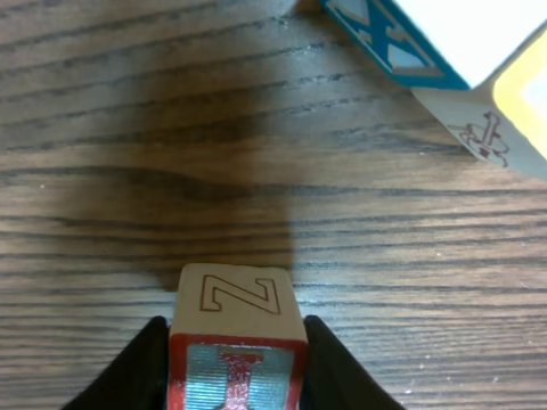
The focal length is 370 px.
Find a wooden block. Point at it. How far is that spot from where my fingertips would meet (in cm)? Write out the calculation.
Where the fingertips would meet: pixel (225, 337), depth ~ 9.5 cm
Wooden block: pixel (239, 345), depth ~ 7.7 cm
Ahead = object depth - fingertip depth = 7.7 - 9.5 = -1.8 cm
Right of the fingertips ~ 0.3 cm
Down from the fingertips ~ -0.5 cm
Total distance = sqrt(ahead**2 + right**2 + down**2) = sqrt((-1.8)**2 + 0.3**2 + (-0.5)**2) = 1.9 cm
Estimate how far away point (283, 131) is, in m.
0.09
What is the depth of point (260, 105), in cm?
9.0
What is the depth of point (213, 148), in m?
0.09
